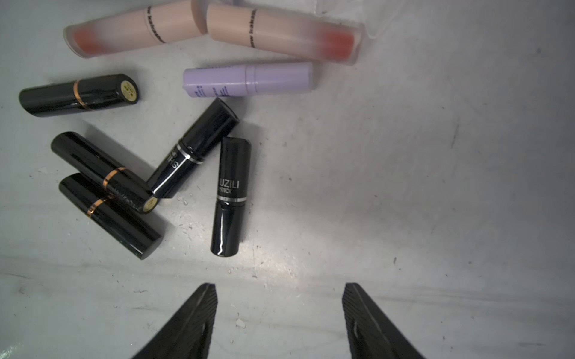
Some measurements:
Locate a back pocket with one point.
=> I can't tell, because I don't see any back pocket.
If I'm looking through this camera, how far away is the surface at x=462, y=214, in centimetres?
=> Approximately 13.3 cm.
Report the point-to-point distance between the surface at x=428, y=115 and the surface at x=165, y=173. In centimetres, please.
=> Approximately 17.5 cm.
